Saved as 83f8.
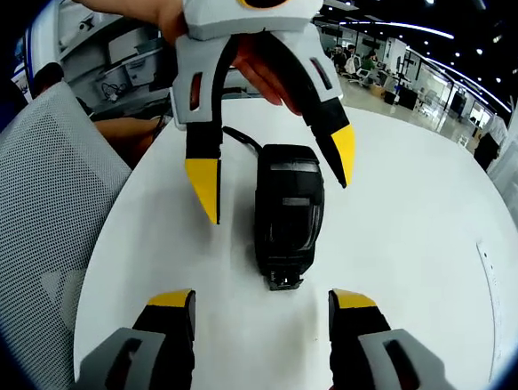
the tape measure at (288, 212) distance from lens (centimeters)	11.2
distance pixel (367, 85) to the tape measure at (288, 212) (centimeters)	554.6
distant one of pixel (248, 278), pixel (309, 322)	pixel (248, 278)
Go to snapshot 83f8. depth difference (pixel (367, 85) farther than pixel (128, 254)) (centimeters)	365.5
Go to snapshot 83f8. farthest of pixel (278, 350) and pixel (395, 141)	pixel (395, 141)
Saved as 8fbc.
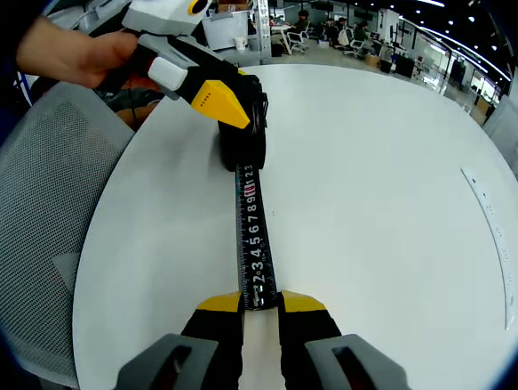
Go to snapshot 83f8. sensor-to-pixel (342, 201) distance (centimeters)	20.7
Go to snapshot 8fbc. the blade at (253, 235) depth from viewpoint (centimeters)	13.8
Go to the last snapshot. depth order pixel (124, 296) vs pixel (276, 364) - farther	pixel (124, 296)
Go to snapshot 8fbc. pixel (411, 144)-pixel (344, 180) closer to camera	pixel (344, 180)
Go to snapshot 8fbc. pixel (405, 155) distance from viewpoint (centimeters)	20.1
